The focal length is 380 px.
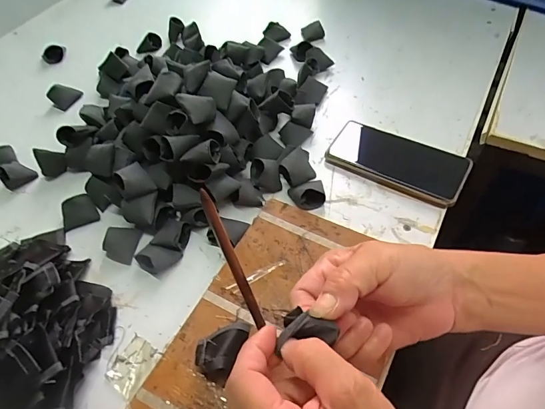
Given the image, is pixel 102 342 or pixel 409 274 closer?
pixel 409 274

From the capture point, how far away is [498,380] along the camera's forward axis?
0.31m

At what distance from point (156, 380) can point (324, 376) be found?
0.21 meters

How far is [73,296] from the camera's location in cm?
36.9

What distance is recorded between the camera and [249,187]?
1.489 ft

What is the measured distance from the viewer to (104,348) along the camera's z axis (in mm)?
369

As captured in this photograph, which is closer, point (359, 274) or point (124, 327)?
point (359, 274)

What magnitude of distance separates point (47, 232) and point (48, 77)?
351 mm

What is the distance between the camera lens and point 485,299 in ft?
0.81

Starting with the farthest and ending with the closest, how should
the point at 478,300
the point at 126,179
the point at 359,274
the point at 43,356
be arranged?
the point at 126,179, the point at 43,356, the point at 478,300, the point at 359,274

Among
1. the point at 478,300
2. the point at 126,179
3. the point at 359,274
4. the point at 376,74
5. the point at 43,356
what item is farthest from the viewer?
the point at 376,74

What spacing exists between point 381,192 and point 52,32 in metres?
0.71

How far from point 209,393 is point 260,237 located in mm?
159

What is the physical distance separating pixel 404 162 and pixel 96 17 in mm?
694

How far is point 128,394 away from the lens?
0.34m

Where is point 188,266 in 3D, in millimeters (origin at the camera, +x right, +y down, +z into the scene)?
(-92, 68, 418)

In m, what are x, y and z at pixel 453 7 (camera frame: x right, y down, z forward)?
(0.323, -0.352, 0.680)

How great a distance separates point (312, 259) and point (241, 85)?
28.2cm

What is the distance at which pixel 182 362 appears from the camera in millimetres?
344

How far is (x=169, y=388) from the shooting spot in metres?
0.33

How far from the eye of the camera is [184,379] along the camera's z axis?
33.5 centimetres

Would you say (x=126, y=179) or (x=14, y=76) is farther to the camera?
(x=14, y=76)

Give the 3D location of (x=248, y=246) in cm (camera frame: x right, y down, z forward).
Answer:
(-2.6, 4.5, 41.3)
